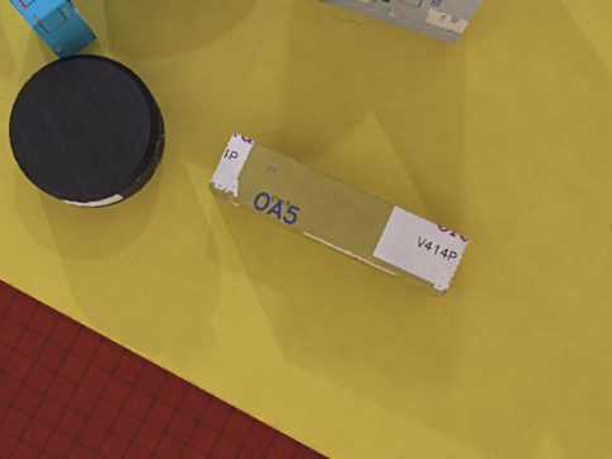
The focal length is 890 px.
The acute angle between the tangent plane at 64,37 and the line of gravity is 0°.
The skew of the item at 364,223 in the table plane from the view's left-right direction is 25°.
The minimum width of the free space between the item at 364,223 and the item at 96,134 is 3.6 cm.
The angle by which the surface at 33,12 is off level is 0°.
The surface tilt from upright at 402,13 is 0°.
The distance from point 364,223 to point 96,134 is 15.8 cm.
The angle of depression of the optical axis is 85°.
